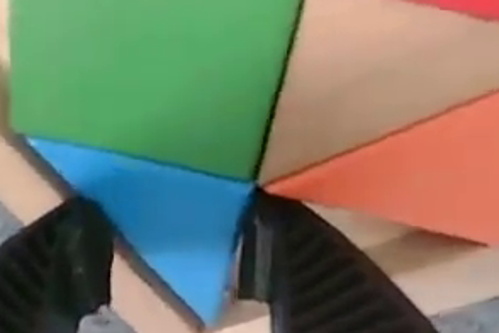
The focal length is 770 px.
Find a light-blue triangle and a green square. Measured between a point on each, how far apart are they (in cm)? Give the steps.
Light-blue triangle: pixel (179, 214), depth ~ 13.6 cm
Green square: pixel (151, 36), depth ~ 11.3 cm
Offset in the image plane ~ 3.0 cm
Depth offset = 13.6 - 11.3 = 2.3 cm
Straight-line distance = sqrt(offset in the image plane**2 + depth offset**2) = sqrt(3.0**2 + 2.3**2) = 3.8 cm
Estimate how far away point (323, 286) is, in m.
0.103
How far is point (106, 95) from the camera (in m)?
0.121
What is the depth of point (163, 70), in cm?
11.7
